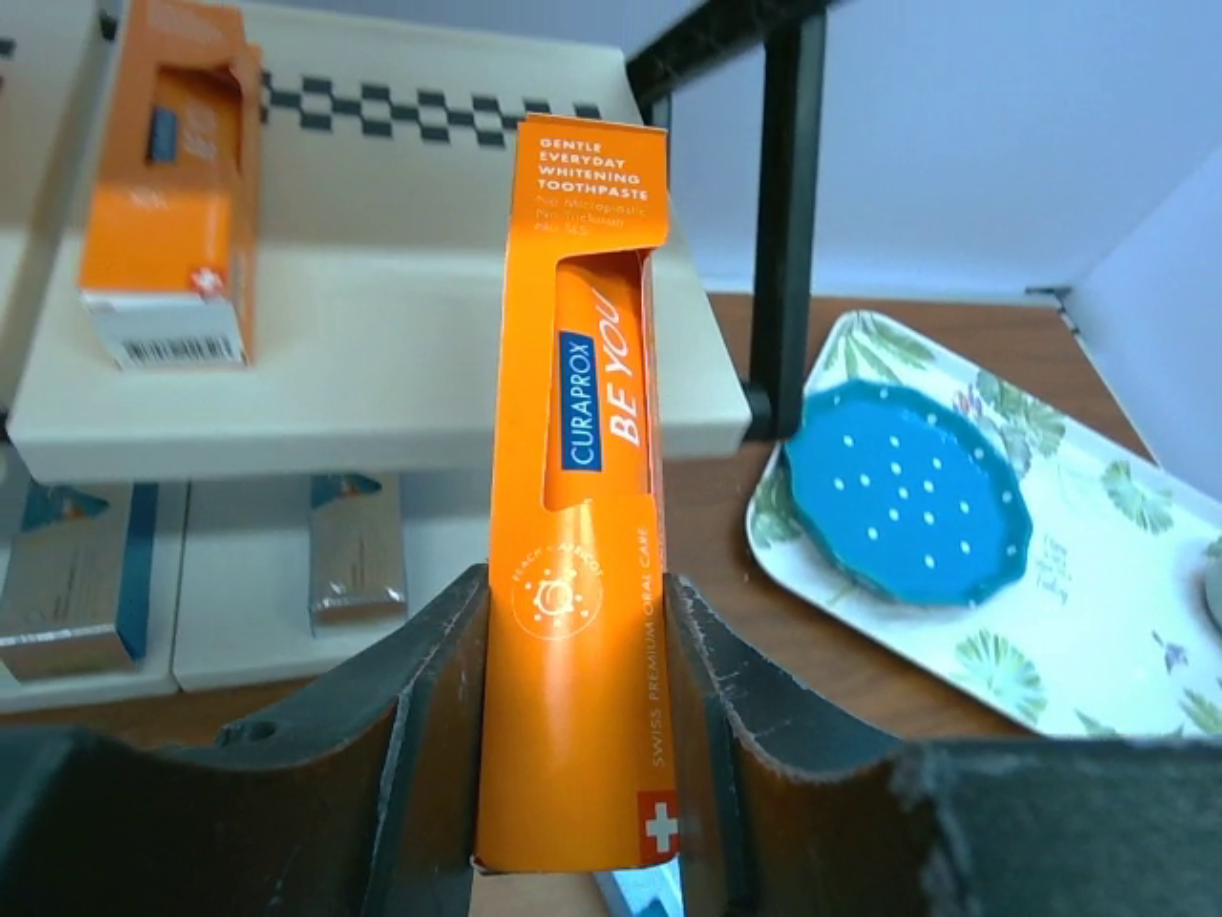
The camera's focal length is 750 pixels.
For my lab report, what is the width of the orange carton at pixel [579, 765] in millimetres?
31 mm.
Which sits closer to the camera, the orange carton at pixel [579, 765] or the floral tray at pixel [1100, 644], in this frame?
The orange carton.
The orange carton at pixel [579, 765] is how far from the blue dotted dish at pixel [909, 501] in millimetres?
494 mm.
please estimate depth for the blue dotted dish
Report lengths in millimetres.
556 mm.
